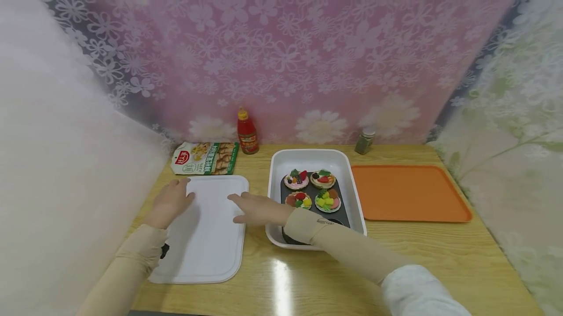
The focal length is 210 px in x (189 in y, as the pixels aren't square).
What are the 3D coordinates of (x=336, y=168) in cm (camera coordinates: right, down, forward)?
(21.0, 3.9, 72.8)

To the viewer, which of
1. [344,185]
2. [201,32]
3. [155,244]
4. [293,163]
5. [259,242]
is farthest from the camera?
[293,163]

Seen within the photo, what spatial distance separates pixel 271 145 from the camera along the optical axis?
2.751 ft

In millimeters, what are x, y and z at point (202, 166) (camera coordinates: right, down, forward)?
(-272, 34, 778)

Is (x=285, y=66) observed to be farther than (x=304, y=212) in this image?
Yes

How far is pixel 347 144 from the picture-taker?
2.708ft

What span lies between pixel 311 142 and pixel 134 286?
2.259 feet

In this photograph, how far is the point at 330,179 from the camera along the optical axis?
2.101 feet

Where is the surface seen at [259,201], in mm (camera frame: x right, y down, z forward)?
(-38, 113, 495)

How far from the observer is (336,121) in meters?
0.74

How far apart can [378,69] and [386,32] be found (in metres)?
0.10

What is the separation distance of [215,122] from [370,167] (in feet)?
1.91

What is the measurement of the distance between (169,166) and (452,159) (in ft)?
3.24

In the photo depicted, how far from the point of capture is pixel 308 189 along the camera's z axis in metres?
0.65

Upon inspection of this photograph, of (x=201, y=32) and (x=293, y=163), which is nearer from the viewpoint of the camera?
(x=201, y=32)

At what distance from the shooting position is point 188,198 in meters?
0.56

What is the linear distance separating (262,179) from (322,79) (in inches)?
15.23

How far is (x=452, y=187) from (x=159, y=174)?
975 mm

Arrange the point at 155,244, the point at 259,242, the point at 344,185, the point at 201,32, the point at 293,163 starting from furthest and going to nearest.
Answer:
the point at 293,163 > the point at 344,185 > the point at 259,242 > the point at 201,32 > the point at 155,244

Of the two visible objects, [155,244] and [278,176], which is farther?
[278,176]

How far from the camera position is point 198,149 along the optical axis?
2.781ft

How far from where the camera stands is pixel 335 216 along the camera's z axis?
578mm

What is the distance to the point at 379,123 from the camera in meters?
0.74
